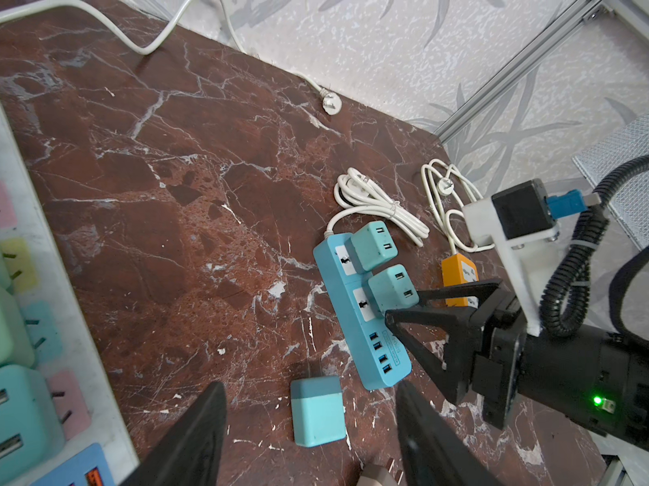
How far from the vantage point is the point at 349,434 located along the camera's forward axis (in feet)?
0.86

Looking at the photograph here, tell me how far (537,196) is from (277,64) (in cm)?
47.9

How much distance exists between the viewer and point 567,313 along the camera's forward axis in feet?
0.60

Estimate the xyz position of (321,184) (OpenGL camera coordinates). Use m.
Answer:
(-0.005, 0.080, -0.397)

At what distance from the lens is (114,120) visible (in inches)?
10.26

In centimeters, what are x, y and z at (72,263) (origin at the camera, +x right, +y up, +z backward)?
(-18.9, -1.4, -19.5)

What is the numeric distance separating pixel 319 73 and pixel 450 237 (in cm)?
39.0

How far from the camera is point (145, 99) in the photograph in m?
0.29

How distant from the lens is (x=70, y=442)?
13.9 cm

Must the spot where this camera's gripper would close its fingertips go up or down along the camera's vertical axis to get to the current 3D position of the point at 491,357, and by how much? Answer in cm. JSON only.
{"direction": "down", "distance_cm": 1.9}

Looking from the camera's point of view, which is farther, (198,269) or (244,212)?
(244,212)

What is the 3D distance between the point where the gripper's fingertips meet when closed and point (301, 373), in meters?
0.18

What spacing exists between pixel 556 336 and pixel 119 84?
0.44 m

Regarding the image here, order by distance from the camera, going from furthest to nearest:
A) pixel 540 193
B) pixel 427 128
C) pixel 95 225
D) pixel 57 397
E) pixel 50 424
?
pixel 427 128 > pixel 95 225 > pixel 540 193 > pixel 57 397 > pixel 50 424

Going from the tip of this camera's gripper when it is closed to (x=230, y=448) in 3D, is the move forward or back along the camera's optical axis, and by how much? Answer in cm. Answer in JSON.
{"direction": "forward", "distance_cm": 10.8}

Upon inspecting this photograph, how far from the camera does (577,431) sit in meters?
0.49

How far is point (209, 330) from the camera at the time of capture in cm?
22.9

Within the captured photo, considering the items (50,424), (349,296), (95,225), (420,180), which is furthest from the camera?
(420,180)

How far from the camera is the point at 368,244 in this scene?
11.71 inches

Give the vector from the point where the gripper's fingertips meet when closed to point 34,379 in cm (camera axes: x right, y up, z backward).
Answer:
(-12.9, -0.9, -2.4)

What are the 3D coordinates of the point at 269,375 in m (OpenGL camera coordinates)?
(-0.050, -0.111, -0.243)

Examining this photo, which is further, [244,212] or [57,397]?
[244,212]

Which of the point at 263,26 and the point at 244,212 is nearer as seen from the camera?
the point at 244,212

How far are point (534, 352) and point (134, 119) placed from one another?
393mm

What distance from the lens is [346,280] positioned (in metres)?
0.30

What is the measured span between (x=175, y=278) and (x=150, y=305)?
2.9cm

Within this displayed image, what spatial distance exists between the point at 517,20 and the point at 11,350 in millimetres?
841
